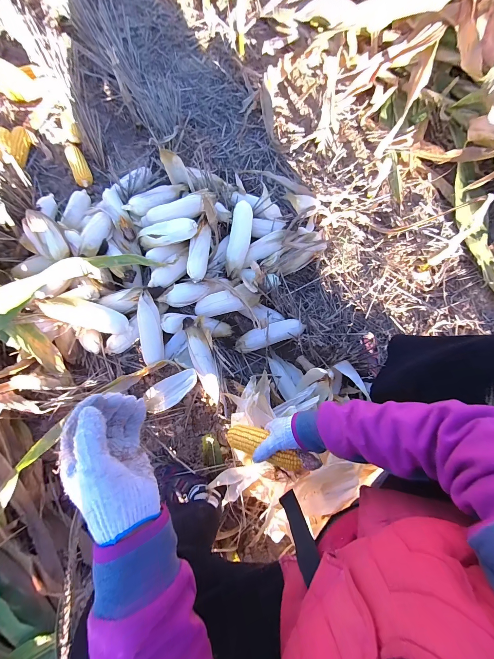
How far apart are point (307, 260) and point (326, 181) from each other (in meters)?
0.299

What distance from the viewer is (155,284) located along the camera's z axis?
0.762m

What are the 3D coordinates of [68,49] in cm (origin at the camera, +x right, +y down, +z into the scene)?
(-61.0, -95.5, 91.0)

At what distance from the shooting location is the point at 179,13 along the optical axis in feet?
3.706

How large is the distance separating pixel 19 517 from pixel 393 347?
974mm

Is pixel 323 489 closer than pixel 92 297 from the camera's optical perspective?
Yes

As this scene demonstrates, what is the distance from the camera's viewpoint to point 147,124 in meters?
0.935

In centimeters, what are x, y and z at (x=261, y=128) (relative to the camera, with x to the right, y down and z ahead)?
(5.4, -73.2, 97.5)

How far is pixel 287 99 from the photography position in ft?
3.393

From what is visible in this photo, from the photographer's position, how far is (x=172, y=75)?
105.9cm

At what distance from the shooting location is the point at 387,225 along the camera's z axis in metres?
0.919

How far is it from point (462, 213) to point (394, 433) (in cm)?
88.5

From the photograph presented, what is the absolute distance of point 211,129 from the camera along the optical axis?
3.225 feet

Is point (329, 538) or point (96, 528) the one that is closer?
point (96, 528)

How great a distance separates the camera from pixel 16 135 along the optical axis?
3.040 feet

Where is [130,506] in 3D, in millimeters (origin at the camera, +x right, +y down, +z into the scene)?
(-114, 173, 262)

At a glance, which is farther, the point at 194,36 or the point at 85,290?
the point at 194,36

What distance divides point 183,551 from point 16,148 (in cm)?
129.8

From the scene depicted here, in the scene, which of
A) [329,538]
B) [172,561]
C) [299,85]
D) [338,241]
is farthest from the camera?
[299,85]

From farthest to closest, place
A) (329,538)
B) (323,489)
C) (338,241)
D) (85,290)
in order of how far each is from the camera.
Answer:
(338,241), (85,290), (323,489), (329,538)

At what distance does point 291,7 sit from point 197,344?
1.296 metres

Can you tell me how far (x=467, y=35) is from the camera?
26.81 inches

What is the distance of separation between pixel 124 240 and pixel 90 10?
939mm
